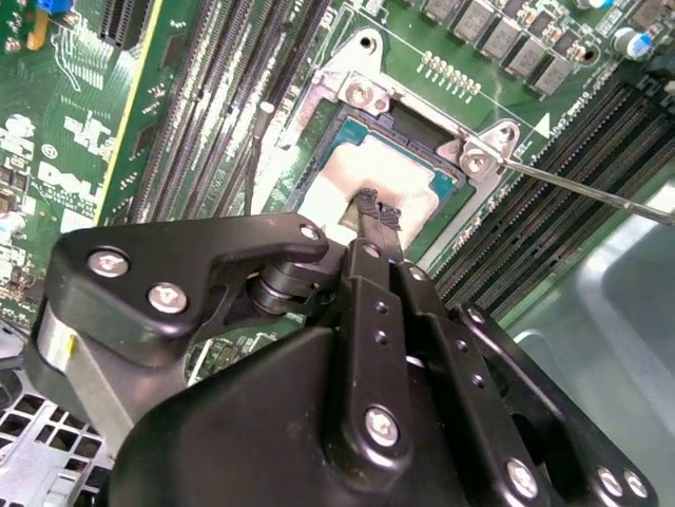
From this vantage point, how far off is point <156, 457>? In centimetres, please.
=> about 5.0 centimetres
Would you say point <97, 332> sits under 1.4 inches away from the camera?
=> no
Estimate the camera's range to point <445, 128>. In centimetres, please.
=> about 13.8 centimetres
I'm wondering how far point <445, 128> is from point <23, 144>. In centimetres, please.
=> about 15.0 centimetres
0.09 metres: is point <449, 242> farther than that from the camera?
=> yes
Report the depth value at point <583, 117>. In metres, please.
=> about 0.139 metres
